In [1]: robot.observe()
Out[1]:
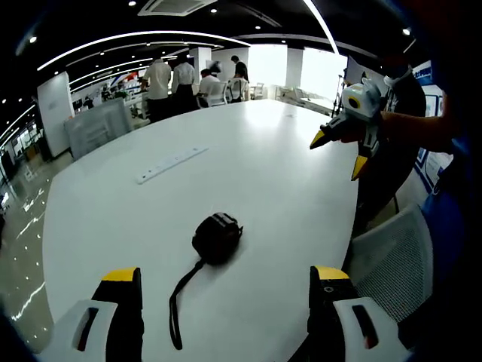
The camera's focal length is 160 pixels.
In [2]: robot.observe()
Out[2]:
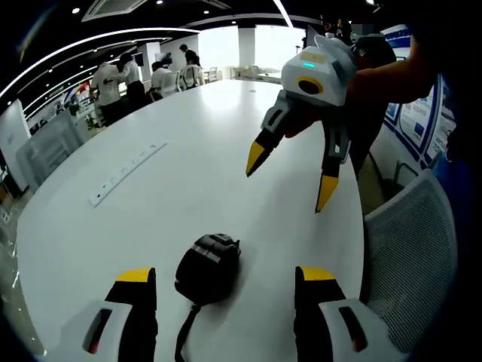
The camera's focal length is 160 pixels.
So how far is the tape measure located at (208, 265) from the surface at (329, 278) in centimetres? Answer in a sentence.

Between the tape measure located at (208, 265) and the surface at (329, 278), the distance is 11.0 cm.

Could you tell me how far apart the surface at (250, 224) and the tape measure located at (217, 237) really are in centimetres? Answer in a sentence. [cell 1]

The distance of the surface at (250, 224) from the tape measure located at (217, 237) is about 11.6 cm.

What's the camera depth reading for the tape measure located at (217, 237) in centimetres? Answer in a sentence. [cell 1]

The camera sees the tape measure located at (217, 237) at a depth of 24.7 cm.

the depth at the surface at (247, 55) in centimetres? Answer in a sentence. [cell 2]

The camera is separated from the surface at (247, 55) by 354.0 cm.

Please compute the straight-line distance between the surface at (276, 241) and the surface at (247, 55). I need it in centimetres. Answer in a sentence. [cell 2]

The distance from the surface at (276, 241) to the surface at (247, 55) is 530.1 cm.

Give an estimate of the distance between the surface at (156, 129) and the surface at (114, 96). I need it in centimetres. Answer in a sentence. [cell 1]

The distance from the surface at (156, 129) to the surface at (114, 96) is 390.2 cm.

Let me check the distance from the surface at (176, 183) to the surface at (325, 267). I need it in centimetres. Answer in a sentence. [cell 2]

The vector from the surface at (176, 183) to the surface at (325, 267) has a length of 32.4 cm.

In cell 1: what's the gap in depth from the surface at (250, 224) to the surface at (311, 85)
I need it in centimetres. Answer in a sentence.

The surface at (311, 85) is more remote from the camera than the surface at (250, 224) by 323.9 cm.

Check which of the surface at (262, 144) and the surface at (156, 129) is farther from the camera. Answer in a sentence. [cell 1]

Out of the surface at (262, 144) and the surface at (156, 129), the one further from the camera is the surface at (156, 129).

